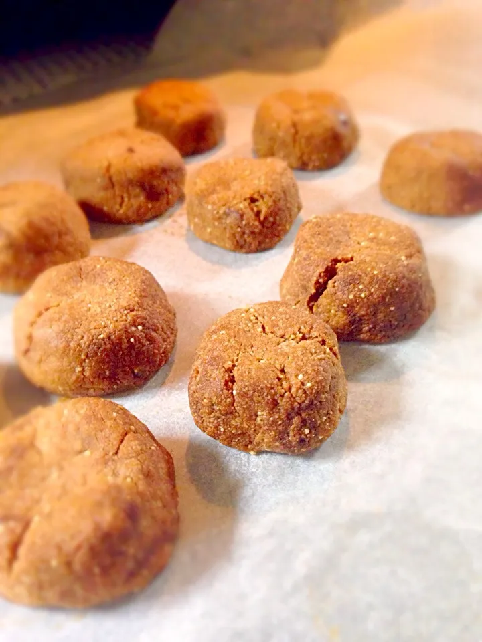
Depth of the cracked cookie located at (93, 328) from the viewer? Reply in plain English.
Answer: The depth is 9.1 inches.
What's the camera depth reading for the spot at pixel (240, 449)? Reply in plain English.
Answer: It's about 8.7 inches away.
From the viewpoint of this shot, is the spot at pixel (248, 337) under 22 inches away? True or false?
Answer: true
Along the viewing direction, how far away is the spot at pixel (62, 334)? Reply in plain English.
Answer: 9.0 inches, roughly.
